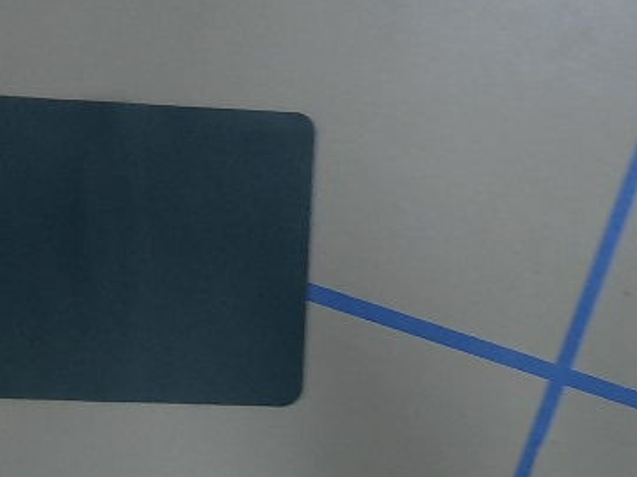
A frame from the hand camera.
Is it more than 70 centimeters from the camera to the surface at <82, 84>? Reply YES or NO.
NO.
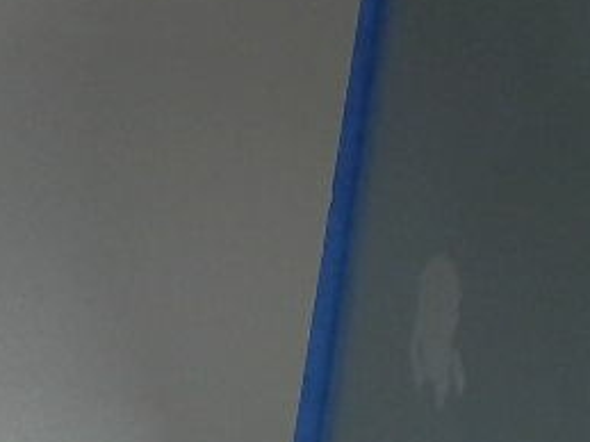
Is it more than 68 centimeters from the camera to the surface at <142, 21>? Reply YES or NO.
NO.
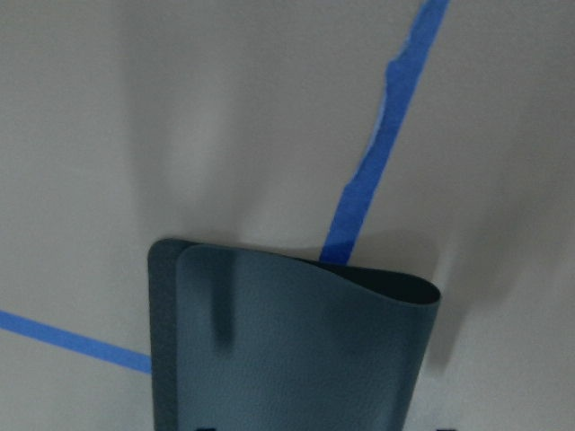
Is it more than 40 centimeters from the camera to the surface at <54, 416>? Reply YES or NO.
NO.
